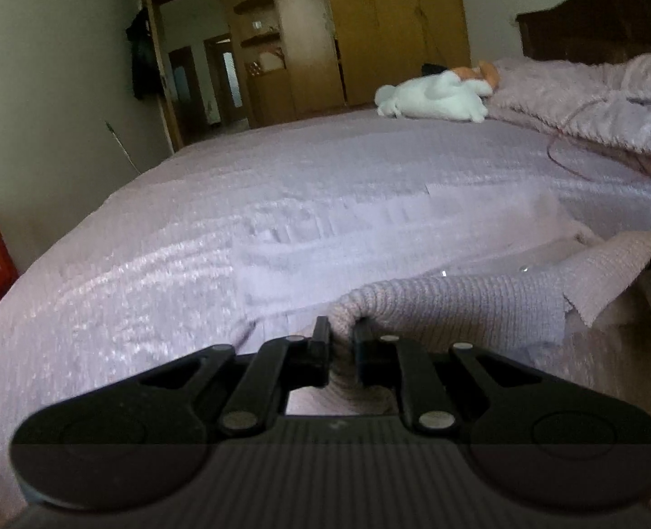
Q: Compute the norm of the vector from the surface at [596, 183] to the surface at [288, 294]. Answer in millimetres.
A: 575 millimetres.
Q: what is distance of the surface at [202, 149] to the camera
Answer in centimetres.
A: 133.9 centimetres.
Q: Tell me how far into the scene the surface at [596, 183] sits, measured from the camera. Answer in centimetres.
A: 46.0 centimetres.
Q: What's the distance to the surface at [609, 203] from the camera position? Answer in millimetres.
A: 399 millimetres.
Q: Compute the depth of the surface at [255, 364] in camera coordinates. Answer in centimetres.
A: 8.8 centimetres.
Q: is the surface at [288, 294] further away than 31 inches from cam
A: Nope.
